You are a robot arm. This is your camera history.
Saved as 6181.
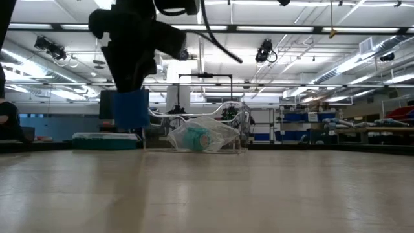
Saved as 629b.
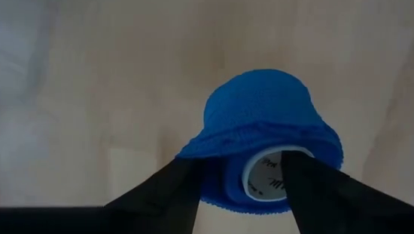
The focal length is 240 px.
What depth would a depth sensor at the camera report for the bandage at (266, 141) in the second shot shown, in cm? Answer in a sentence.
That's 9.0 cm.
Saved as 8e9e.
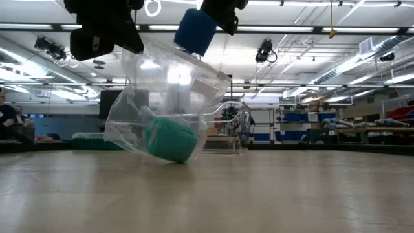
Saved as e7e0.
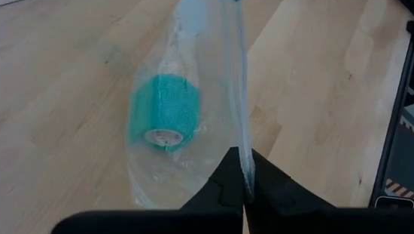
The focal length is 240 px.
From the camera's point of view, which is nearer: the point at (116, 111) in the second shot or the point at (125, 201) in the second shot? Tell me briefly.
The point at (125, 201) in the second shot, it seems.
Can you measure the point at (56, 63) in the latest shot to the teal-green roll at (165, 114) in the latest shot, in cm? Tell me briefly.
11.3 cm
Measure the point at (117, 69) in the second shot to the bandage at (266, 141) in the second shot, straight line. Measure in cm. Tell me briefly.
~13.8 cm
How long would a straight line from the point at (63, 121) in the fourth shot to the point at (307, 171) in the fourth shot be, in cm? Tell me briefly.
About 26.1 cm.
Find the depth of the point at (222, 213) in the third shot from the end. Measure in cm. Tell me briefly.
About 22.5 cm.
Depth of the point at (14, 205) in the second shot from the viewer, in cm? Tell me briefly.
Maybe 23.9 cm.
